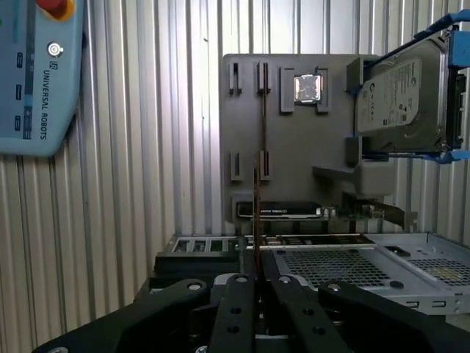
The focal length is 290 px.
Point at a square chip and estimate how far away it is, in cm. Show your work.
Location: (308, 88)
Endpoints: (308, 74), (308, 103)
Size in the image = 103 − 74 = 29 px
True size ≈ 3.5 cm
Distance = focal length × true size ÷ size in the image = 290 × 3.5 ÷ 29 = 35.0 cm
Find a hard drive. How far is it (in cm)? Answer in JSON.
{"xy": [400, 102], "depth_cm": 28.4}
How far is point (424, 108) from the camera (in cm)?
25.4
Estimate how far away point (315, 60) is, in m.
0.369
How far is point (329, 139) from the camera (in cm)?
38.0
